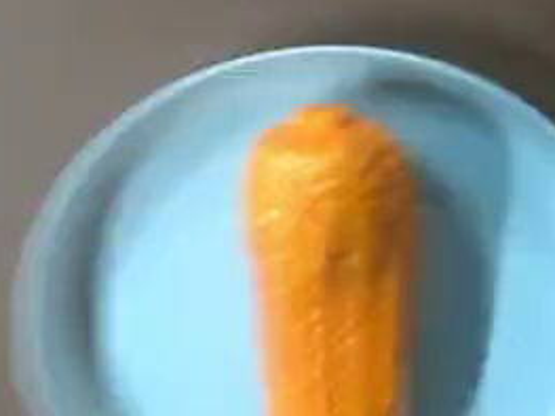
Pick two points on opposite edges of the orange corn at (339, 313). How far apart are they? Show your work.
Physical span ≈ 4.1 cm
Edges: (262, 313), (408, 313)
Span in pixels = 408 - 262 = 146 px
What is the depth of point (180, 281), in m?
0.268
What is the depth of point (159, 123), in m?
0.249
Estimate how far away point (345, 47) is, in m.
0.234
